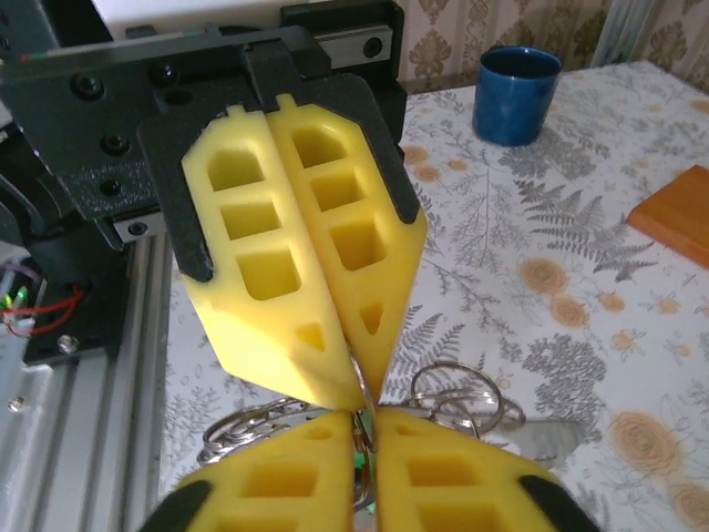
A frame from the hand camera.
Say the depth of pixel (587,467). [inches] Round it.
11 inches
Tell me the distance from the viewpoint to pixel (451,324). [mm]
347 millimetres
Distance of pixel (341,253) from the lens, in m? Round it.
0.09 metres
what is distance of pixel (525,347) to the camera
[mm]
330 millimetres
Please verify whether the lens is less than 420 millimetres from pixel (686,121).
No
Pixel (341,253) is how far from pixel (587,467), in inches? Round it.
10 inches
